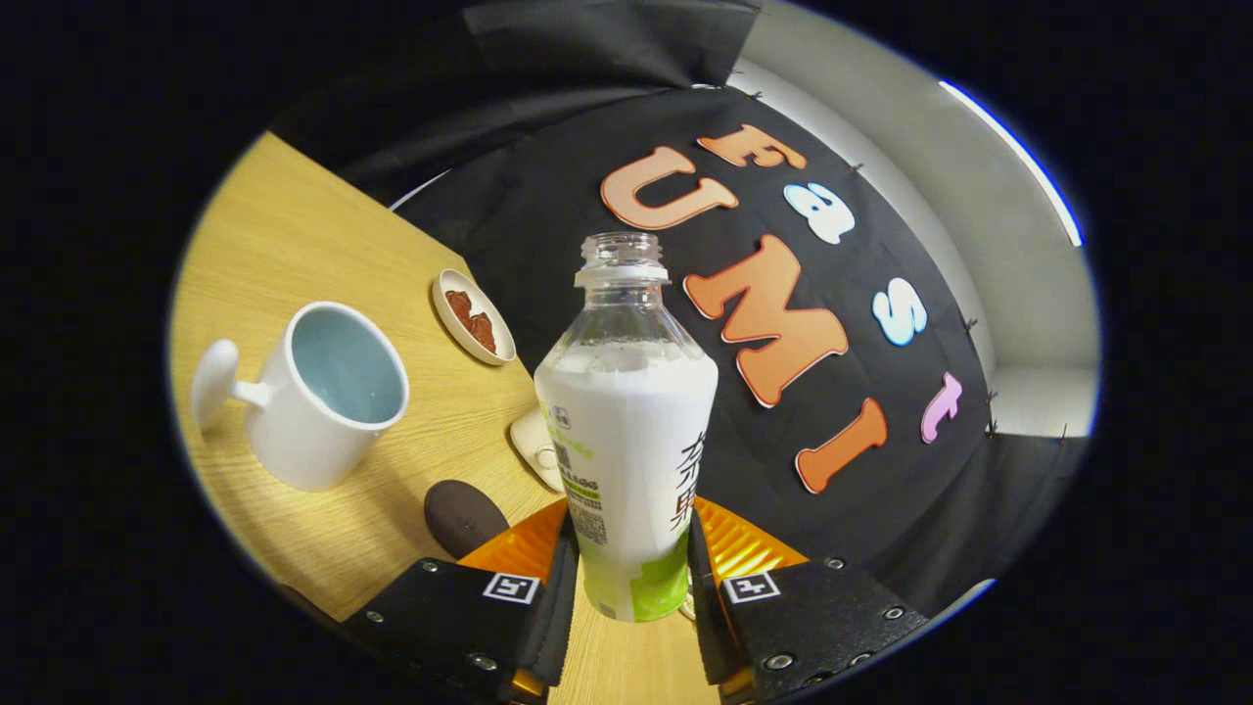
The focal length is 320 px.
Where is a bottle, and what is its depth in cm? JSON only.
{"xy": [626, 431], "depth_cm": 8.2}
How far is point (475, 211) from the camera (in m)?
0.674
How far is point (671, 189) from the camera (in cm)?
67.5
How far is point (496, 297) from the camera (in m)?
0.663
